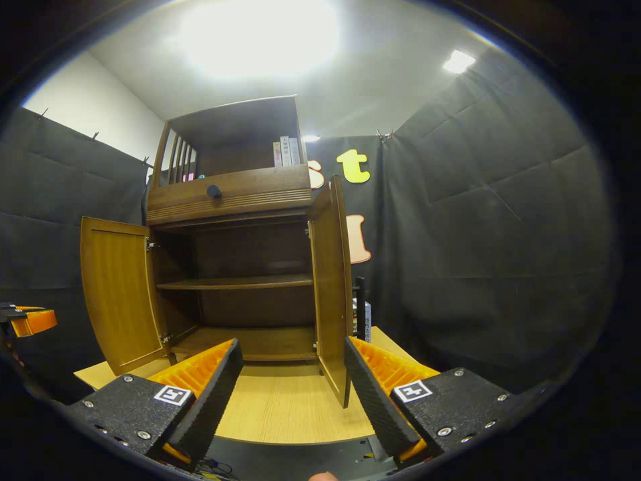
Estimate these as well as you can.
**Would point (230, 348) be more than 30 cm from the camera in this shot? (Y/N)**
N

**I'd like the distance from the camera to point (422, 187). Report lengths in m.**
0.990 m

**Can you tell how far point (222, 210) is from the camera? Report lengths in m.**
0.559 m

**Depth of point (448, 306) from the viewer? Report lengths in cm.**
75.1 cm

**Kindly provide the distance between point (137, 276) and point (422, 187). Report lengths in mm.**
1276 mm

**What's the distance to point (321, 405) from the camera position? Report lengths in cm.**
39.8 cm

